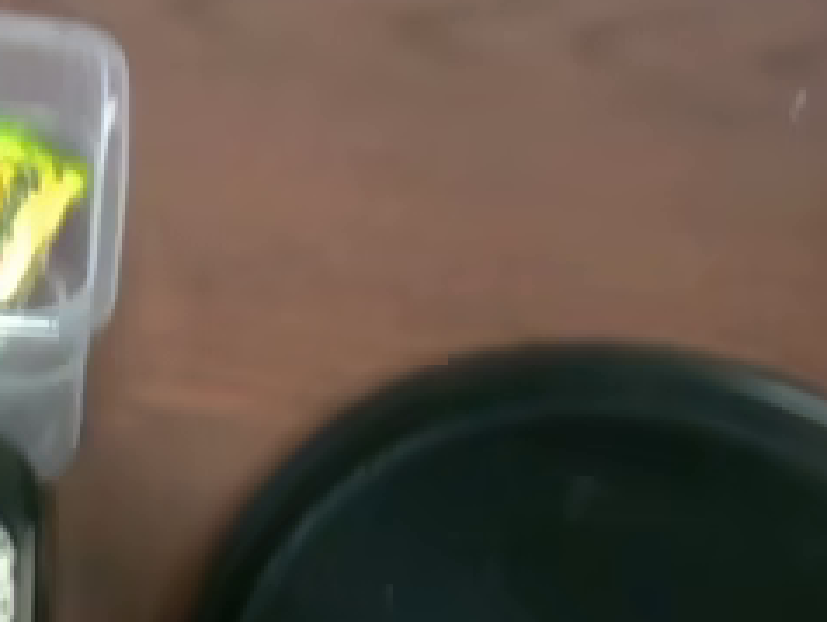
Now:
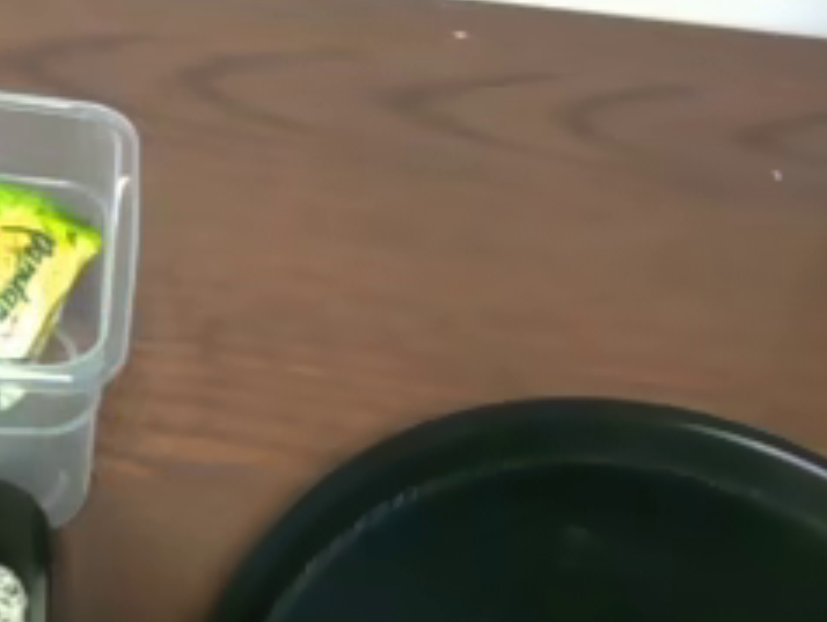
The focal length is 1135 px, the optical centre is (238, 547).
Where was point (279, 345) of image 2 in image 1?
[278, 285]
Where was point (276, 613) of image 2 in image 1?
[273, 567]
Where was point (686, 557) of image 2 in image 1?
[697, 508]
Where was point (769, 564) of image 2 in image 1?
[783, 515]
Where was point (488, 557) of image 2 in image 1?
[493, 508]
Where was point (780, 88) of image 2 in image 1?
[804, 10]
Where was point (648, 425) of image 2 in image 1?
[660, 370]
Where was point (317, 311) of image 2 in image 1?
[318, 249]
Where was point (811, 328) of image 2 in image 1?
out of view
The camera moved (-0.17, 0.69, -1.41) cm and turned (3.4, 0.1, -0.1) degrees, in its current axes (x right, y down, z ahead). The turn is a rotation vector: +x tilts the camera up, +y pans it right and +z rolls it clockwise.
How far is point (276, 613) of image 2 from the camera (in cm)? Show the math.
Match in image 1: (273, 567)
Lens distortion: small
Without the rotation = (273, 567) rotated by (-3.4, -0.1, 0.1) degrees = (271, 635)
Shift in y = 635 − 613 = 22 px
Pixels from centre = 635 − 547 = 88 px
Depth = (focal length × move down − pixels from centre × move ahead) ÷ shift = (1135 × 0.69 − 88 × (-1.41)) ÷ 22 = (783.15 − (-124.08)) ÷ 22 = 907.23 ÷ 22 = 41.2 cm
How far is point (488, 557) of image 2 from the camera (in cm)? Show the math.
Match in image 1: (493, 508)
Lens distortion: small
Without the rotation = (493, 508) rotated by (-3.4, -0.1, 0.1) degrees = (491, 576)
Shift in y = 576 − 557 = 19 px
Pixels from centre = 576 − 547 = 29 px
Depth = (focal length × move down − pixels from centre × move ahead) ÷ shift = (1135 × 0.69 − 29 × (-1.41)) ÷ 19 = (783.15 − (-40.89)) ÷ 19 = 824.04 ÷ 19 = 43.4 cm
